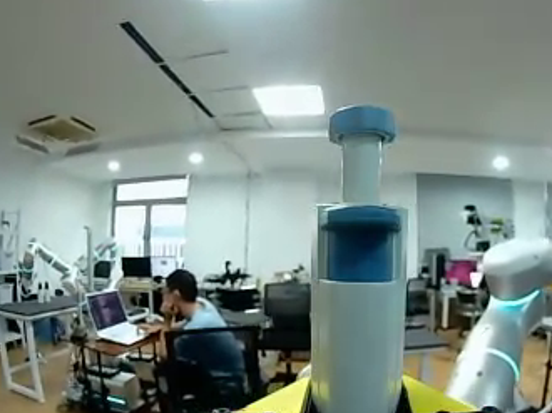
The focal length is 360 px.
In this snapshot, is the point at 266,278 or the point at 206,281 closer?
the point at 206,281

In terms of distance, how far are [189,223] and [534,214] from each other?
5803 millimetres

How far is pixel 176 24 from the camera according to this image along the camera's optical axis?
2.012m

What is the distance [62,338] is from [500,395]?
16.485 ft

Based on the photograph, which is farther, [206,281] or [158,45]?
[206,281]

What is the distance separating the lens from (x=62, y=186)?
507.1cm

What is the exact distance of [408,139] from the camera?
3.792 metres

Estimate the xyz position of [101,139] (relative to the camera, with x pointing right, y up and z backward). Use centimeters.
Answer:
(-230.6, 90.3, -418.6)

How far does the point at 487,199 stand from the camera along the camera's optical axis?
16.485 ft

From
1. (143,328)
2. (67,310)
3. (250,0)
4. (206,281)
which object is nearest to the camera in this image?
(250,0)

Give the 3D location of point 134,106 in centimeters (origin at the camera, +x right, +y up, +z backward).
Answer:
(-143.4, 100.4, -324.8)

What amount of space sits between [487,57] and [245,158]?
11.381 feet

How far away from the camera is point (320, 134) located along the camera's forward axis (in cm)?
388.3

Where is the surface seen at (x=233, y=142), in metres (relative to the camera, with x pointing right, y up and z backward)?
(-0.544, 0.786, -4.357)

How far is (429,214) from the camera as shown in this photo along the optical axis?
16.984ft

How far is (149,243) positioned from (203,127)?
2.820m

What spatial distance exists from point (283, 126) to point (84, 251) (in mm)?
4088

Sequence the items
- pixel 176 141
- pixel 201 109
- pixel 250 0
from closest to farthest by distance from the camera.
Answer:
pixel 250 0
pixel 201 109
pixel 176 141

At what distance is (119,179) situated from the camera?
6182mm

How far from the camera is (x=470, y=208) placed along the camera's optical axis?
2.113 meters

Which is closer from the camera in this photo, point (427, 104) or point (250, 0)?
point (250, 0)

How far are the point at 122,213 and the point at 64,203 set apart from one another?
4.302 ft

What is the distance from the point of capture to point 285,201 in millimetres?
5482
